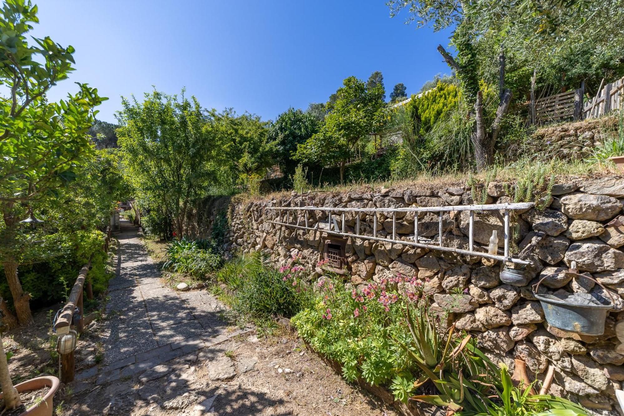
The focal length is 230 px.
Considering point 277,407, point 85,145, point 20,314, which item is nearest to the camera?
point 85,145

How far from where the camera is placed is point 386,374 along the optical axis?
6.84ft

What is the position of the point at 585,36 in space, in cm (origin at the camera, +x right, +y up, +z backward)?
(426, 267, -355)

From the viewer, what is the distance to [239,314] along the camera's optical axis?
396 cm

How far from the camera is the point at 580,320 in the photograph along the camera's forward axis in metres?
1.52

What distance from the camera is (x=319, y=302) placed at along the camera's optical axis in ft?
10.3

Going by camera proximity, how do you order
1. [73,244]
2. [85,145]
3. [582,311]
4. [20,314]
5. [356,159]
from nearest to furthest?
[582,311], [85,145], [20,314], [73,244], [356,159]

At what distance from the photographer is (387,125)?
21.9ft

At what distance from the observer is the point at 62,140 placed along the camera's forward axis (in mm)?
1812

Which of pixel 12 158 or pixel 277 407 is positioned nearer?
pixel 12 158

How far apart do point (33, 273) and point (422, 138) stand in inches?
326

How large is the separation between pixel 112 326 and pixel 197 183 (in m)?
5.14

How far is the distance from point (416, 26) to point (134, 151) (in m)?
8.34

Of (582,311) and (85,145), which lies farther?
(85,145)

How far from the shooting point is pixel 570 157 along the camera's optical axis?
3271 millimetres

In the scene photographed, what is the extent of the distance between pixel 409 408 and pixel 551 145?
490 centimetres

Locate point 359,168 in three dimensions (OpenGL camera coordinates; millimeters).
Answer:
(1406, 1180, -6730)

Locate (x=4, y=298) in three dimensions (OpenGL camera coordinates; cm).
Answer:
(-501, -148, -372)

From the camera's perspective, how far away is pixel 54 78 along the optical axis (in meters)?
1.57

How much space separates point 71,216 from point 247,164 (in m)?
5.84

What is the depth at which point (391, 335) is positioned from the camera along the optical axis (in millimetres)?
2365

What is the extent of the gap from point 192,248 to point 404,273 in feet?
19.8

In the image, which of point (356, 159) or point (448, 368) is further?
point (356, 159)
